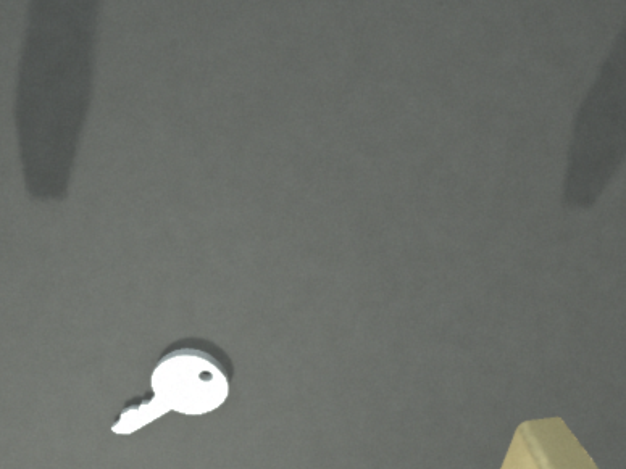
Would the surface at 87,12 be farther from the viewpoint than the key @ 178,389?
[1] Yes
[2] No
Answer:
2
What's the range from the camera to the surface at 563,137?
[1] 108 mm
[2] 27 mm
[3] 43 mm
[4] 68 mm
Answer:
1
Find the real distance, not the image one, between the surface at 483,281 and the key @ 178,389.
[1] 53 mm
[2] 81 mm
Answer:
2
